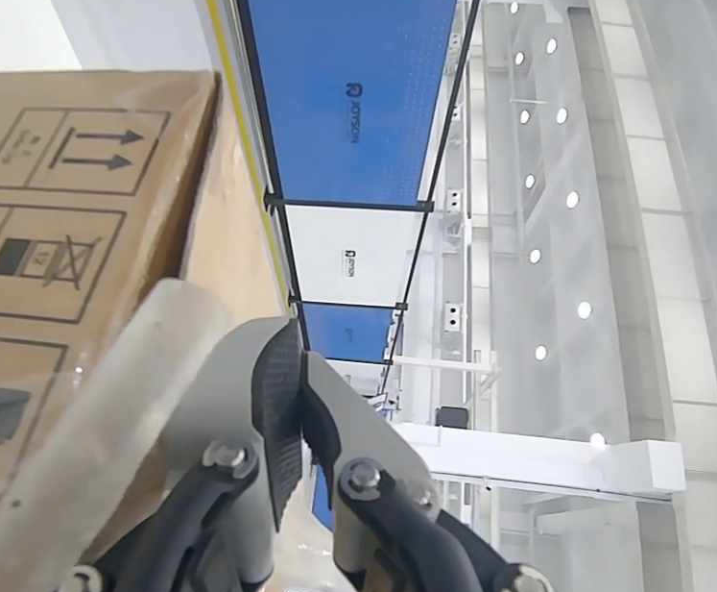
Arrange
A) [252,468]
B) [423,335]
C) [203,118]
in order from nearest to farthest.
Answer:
1. [252,468]
2. [203,118]
3. [423,335]

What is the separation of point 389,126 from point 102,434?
2.780 m

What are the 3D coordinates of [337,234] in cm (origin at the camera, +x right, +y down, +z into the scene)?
(-15.4, -44.1, 340.6)

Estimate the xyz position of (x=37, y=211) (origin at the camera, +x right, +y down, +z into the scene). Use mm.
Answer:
(-82, -22, 110)

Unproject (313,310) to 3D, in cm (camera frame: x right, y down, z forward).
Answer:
(-41.5, 14.0, 430.2)

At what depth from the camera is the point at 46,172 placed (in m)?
0.118

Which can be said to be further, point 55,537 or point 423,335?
point 423,335

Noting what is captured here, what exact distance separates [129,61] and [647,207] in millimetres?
4567

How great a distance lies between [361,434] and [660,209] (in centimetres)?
529.0

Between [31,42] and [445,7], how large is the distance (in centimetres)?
223.5

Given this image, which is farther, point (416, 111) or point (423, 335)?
point (423, 335)

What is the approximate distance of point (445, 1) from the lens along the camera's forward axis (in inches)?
83.70

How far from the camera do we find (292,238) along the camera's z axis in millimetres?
3488

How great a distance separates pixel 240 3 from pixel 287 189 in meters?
1.151

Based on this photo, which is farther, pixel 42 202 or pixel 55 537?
pixel 42 202

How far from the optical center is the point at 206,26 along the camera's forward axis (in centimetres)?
207.6

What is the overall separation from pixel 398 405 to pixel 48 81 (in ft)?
19.562

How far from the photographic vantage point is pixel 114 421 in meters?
0.084

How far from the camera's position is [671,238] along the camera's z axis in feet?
14.709

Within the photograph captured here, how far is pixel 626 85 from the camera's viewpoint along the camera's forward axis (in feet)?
16.116

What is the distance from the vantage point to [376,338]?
4634 mm

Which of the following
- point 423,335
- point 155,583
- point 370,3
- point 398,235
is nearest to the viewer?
point 155,583

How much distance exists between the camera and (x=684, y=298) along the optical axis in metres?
4.313
